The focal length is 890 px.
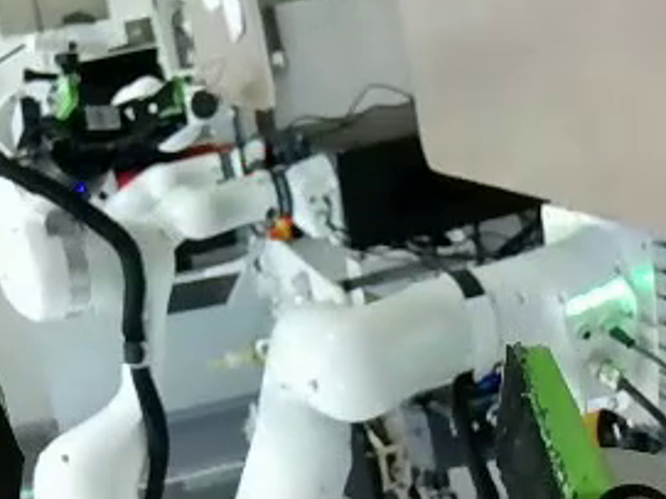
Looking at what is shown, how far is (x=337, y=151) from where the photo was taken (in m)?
2.048

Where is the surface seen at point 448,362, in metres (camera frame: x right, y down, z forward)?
(0.123, 0.120, 0.937)

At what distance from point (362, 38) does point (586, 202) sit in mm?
2652

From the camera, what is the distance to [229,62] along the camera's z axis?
7.432 feet

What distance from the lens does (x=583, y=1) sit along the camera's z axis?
693 millimetres

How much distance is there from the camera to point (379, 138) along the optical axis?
2.072m

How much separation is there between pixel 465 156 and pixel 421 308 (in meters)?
0.188

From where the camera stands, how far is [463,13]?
0.917 metres

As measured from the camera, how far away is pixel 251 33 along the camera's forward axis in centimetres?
202.8

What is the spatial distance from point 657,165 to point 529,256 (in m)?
0.363

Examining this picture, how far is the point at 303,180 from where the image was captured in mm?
2147

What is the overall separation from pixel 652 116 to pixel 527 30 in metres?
0.195

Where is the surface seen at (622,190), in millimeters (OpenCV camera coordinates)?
(239, -45, 711)

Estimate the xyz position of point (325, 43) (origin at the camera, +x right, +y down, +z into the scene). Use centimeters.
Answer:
(-2.1, -76.9, 328.7)

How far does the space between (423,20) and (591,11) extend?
358 millimetres

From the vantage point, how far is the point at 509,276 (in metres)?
0.982

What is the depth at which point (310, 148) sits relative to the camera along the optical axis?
85.55 inches
